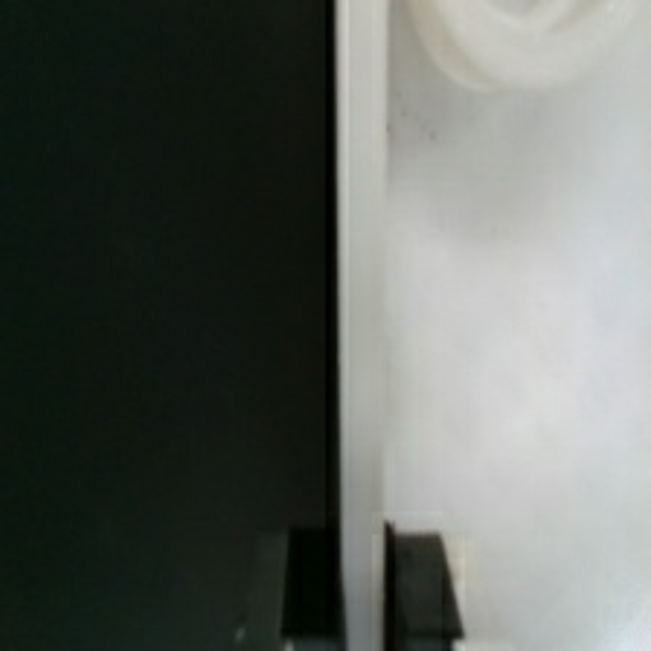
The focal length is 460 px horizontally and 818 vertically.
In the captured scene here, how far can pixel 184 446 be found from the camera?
12.0 cm

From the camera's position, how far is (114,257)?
0.114 metres

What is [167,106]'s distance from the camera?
0.350 feet

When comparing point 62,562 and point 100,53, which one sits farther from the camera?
point 62,562

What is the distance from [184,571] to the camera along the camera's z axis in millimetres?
125

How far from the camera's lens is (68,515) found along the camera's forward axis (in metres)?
0.127

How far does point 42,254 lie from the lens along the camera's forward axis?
0.382 feet

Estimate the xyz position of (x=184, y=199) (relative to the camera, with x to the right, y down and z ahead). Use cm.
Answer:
(-3.5, -1.6, 11.0)

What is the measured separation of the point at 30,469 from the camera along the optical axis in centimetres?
12.6

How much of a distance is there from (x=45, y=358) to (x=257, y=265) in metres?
0.059

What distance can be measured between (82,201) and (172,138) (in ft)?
0.084

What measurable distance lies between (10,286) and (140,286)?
1.40 inches

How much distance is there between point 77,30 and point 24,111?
19 mm

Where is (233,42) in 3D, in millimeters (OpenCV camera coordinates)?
(-22, -35, 103)

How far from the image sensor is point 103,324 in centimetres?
11.7

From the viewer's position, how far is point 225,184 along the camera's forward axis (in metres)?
0.108

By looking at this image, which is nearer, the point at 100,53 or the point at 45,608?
the point at 100,53

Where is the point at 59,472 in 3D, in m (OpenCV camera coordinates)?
(-0.074, 0.023, 0.125)

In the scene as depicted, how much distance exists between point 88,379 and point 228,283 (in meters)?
0.041
